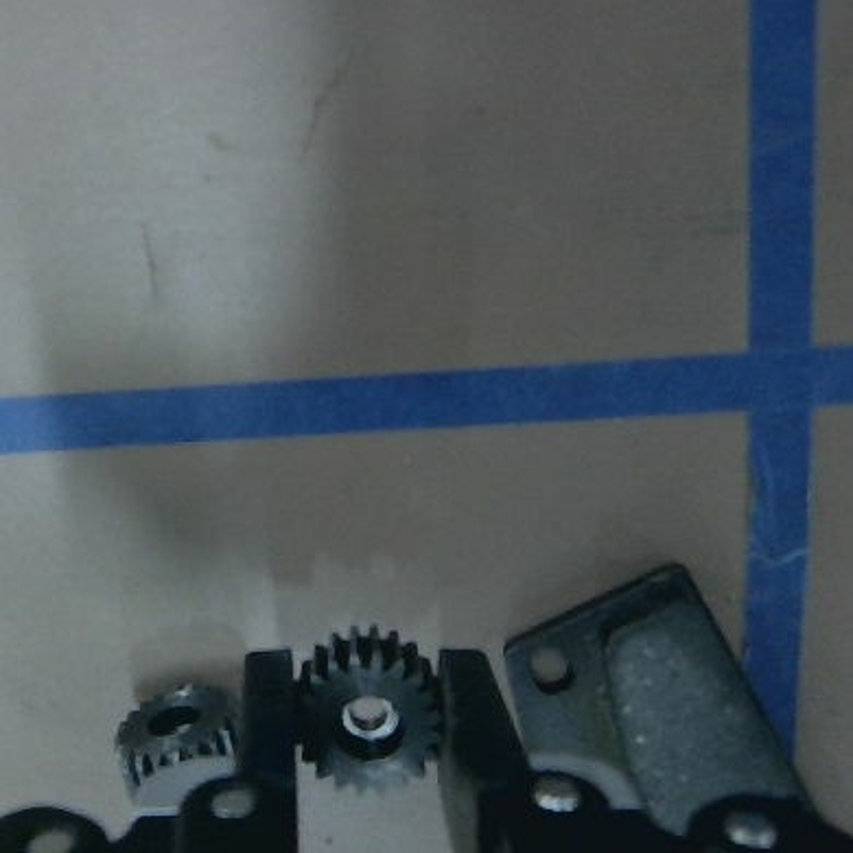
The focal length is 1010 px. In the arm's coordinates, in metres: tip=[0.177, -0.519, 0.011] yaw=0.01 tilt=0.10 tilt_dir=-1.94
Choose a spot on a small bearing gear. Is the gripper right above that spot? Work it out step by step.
Small bearing gear: pixel (370, 711)
Spot straight below the gripper: (364, 713)
Offset right in the image ≈ 0.001 m
Offset up in the image ≈ 0.006 m
Image right, in the arm's axes = (cos(yaw), sin(yaw)) = (cos(0.01), sin(0.01)) = (1.000, 0.010)
Image up, in the arm's axes = (-sin(yaw), cos(yaw)) = (-0.010, 1.000)
Move = offset right × image right + offset up × image up = 0.001 × (1.000, 0.010) + 0.006 × (-0.010, 1.000) = (0.001, 0.006) m
New position = tip + move = (0.177, -0.519) + (0.001, 0.006) = (0.178, -0.513) m
Length of the move = √(0.001² + 0.006²) = 0.006 m
Lined up (within 0.02 m)? 0.006 < 0.02, so yes
